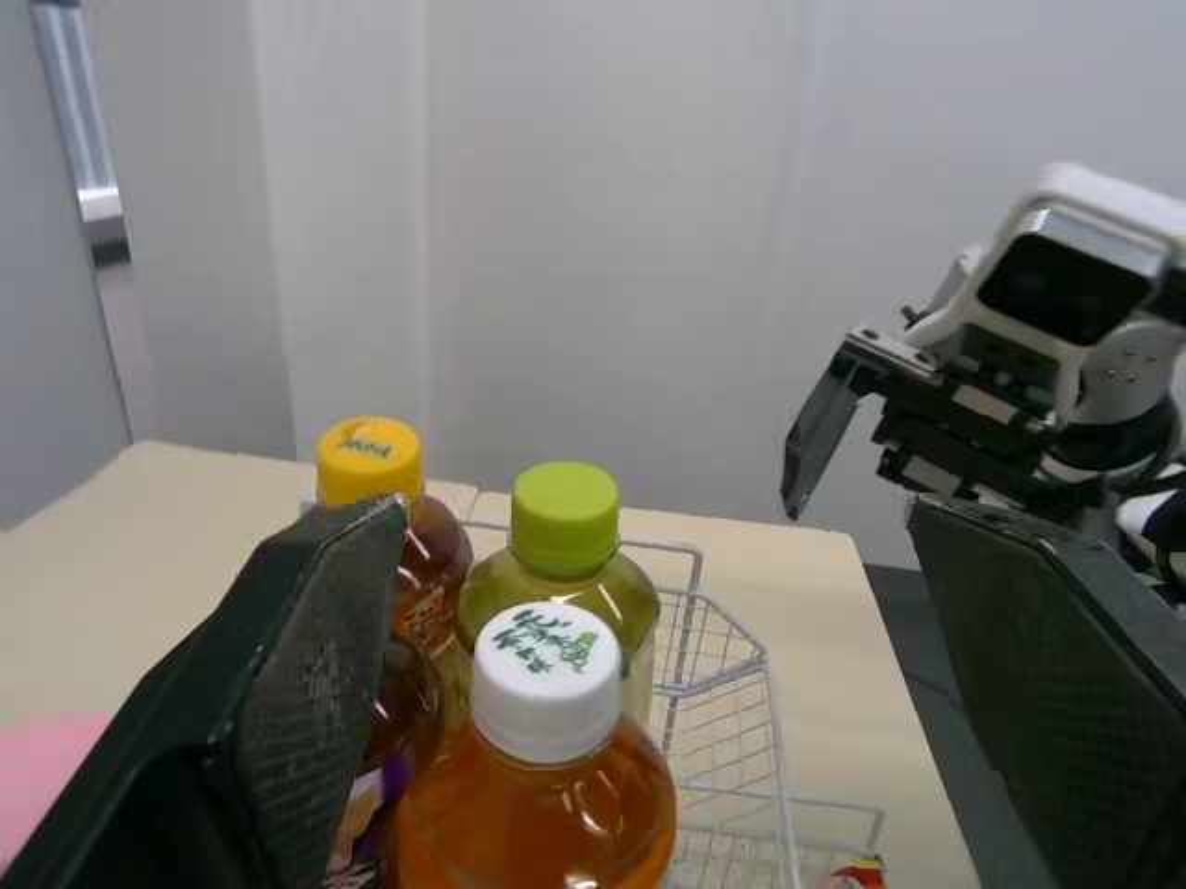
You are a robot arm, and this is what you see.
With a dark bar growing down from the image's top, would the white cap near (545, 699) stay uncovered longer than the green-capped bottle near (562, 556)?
yes
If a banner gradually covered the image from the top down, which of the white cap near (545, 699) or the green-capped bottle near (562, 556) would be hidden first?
the green-capped bottle
